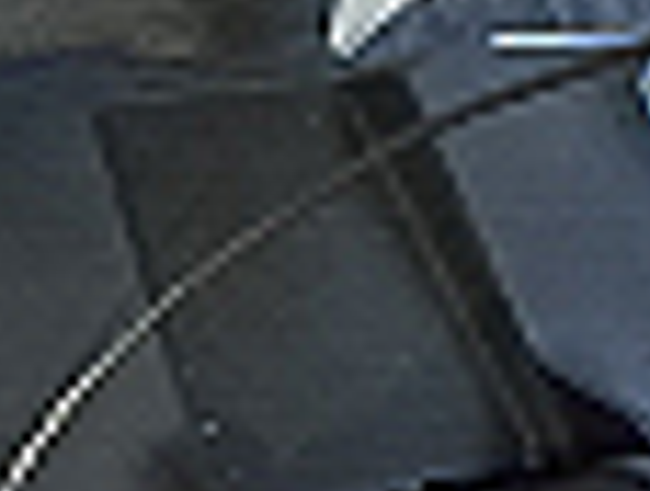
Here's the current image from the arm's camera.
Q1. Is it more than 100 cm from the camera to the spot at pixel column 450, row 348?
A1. No

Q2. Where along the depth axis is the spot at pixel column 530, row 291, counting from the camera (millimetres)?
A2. 587 mm

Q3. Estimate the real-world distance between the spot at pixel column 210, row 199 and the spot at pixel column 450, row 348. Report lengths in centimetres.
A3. 15.1 cm

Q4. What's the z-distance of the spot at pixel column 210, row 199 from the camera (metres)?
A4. 0.569 m

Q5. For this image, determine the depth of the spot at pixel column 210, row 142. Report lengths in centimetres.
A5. 59.0 cm

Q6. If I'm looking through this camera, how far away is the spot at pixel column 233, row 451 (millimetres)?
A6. 495 mm

